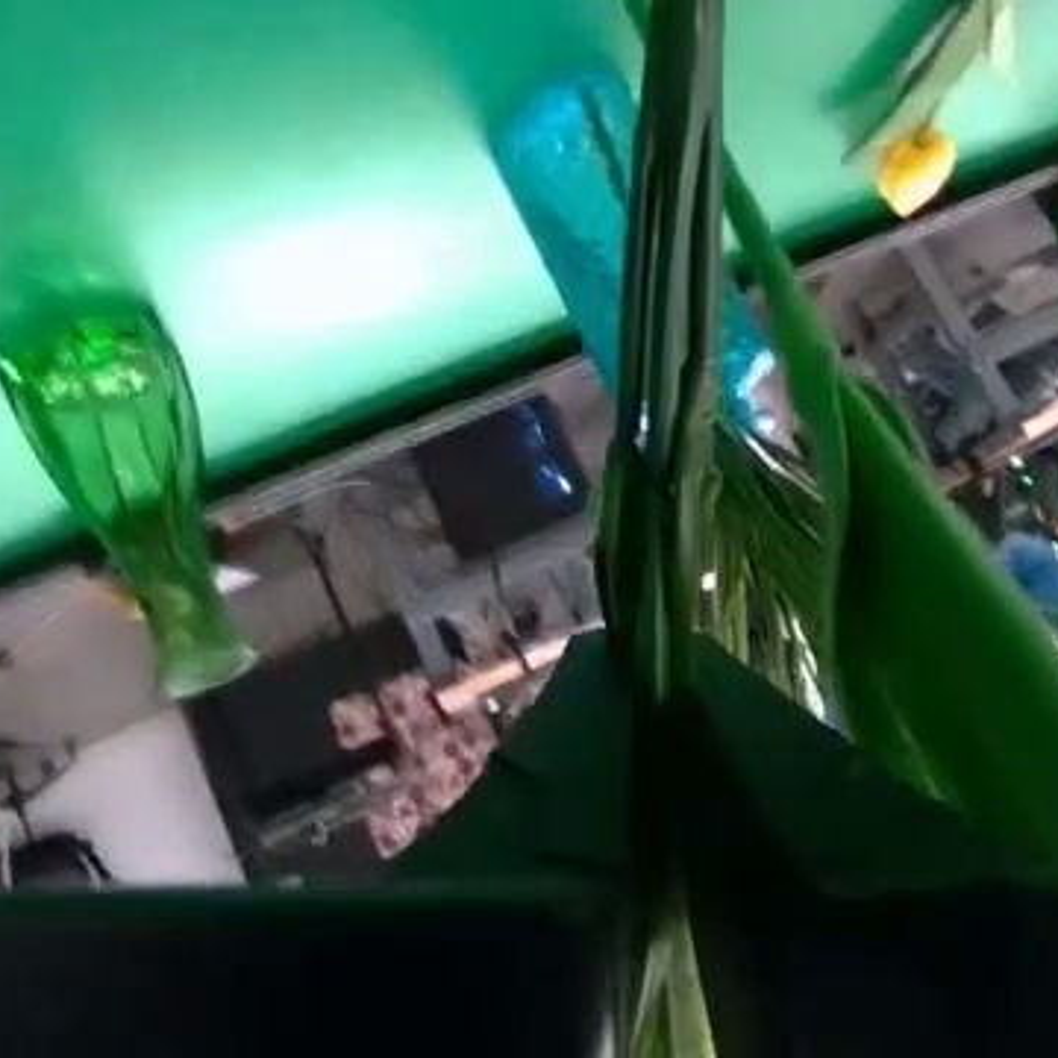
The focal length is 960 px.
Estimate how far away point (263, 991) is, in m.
0.035
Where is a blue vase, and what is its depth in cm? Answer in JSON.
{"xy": [565, 145], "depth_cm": 32.5}
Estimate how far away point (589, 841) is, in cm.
6.2
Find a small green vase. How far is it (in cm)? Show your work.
Location: (86, 362)
Opposite edges: (42, 274), (240, 671)
Span in the image = sqrt((240 - 42)**2 + (671 - 274)**2) = 444 px
Physical span ~ 14.8 cm
Distance = focal length * physical span / span in the image = 960 * 14.8 / 444 = 32.0 cm
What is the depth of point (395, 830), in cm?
307.3
